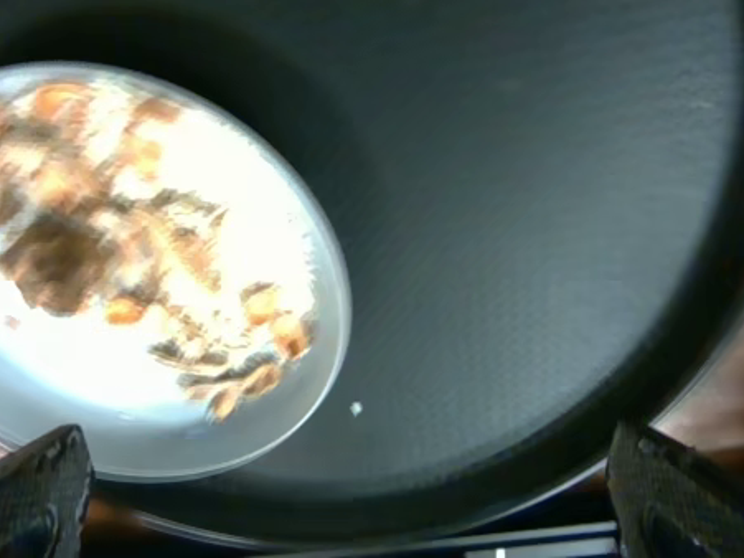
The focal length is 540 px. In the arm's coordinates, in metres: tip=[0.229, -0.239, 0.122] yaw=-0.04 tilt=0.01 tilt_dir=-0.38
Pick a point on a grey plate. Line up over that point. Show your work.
Grey plate: pixel (157, 443)
Where the gripper would land: (351, 202)
Gap right in the picture ≈ -0.094 m
Gap up in the picture ≈ -0.124 m
Picture right, in the arm's axes = (cos(yaw), sin(yaw)) = (cos(-0.04), sin(-0.04)) = (0.999, -0.040)
Picture up, in the arm's axes = (-sin(yaw), cos(yaw)) = (0.040, 0.999)
Move = gap right × picture right + gap up × picture up = -0.094 × (0.999, -0.040) + (-0.124) × (0.040, 0.999) = (-0.099, -0.120) m
New position = tip + move = (0.229, -0.239) + (-0.099, -0.120) = (0.130, -0.359) m
Distance to move = √((-0.099)² + (-0.120)²) = 0.156 m
Lined up to begin with (within 0.02 m)? 0.156 ≥ 0.02, so no
